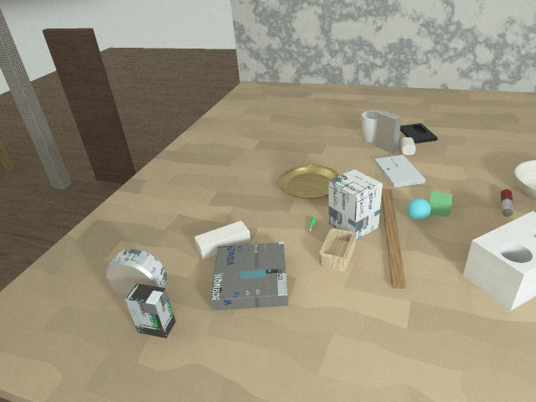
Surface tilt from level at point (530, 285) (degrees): 90
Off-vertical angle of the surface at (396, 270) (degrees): 90
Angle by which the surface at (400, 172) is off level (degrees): 0
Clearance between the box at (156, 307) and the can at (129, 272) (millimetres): 20
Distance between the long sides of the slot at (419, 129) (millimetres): 21
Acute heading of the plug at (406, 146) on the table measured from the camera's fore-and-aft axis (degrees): 11
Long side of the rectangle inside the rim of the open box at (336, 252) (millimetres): 60
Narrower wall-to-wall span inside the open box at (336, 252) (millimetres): 32
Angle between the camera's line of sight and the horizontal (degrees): 34
